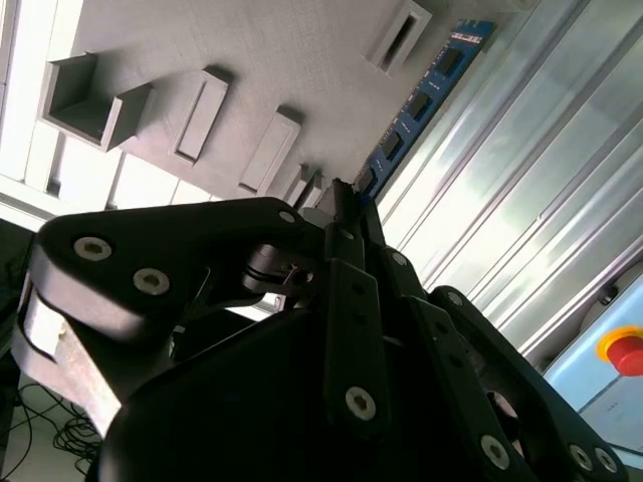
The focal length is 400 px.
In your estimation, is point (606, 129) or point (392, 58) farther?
point (606, 129)

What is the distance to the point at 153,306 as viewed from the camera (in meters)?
0.068

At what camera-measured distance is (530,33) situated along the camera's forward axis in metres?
0.226

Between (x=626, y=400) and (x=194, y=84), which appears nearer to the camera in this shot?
(x=194, y=84)

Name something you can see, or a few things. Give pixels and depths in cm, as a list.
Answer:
- ram (422,100): 14.7 cm

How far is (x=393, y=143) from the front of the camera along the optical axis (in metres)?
0.152

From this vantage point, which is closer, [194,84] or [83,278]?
[83,278]

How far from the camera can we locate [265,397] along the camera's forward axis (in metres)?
0.066

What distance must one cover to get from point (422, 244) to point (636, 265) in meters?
0.162

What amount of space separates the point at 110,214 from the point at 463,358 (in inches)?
3.19

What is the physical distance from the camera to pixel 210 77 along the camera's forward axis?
8.72 inches

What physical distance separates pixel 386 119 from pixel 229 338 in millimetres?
201

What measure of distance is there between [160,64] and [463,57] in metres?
0.173

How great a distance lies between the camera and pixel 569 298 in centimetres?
32.2

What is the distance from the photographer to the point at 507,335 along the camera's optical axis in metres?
0.342

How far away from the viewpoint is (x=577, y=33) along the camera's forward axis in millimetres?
227

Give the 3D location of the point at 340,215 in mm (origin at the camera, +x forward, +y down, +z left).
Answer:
(133, -8, -7)

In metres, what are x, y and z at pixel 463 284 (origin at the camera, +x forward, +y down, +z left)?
(0.315, 0.037, -0.114)
